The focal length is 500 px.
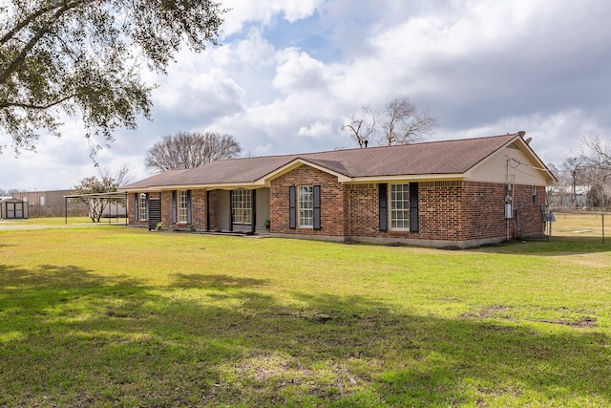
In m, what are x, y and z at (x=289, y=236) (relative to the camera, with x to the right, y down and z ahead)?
(-0.66, 1.37, 21.05)

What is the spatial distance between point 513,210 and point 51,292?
56.7 feet

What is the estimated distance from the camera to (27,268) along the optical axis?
1209 centimetres

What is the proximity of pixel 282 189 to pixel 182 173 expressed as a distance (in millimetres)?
12089

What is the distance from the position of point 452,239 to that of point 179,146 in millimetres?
52279

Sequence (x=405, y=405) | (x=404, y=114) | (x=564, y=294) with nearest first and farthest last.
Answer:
(x=405, y=405) → (x=564, y=294) → (x=404, y=114)

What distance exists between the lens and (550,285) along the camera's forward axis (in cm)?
951

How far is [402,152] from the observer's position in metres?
21.5

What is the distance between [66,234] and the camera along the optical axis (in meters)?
24.5

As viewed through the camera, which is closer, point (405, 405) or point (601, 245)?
point (405, 405)

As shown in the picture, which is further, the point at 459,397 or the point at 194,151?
the point at 194,151

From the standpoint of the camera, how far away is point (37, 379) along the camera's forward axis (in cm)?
480

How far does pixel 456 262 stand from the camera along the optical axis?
42.9 feet

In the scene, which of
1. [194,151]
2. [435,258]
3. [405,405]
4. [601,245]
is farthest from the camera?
[194,151]

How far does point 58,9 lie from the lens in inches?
393

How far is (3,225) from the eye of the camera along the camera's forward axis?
3431cm

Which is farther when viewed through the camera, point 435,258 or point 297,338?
point 435,258

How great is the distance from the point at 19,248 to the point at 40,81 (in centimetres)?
845

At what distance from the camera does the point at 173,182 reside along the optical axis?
91.5 ft

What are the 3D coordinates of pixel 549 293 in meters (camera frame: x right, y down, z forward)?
(4.22, 1.55, 8.63)

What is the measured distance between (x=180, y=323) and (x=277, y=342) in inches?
63.0

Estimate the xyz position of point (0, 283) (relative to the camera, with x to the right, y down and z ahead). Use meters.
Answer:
(-6.17, 1.60, 10.09)

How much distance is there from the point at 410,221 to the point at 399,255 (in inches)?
147
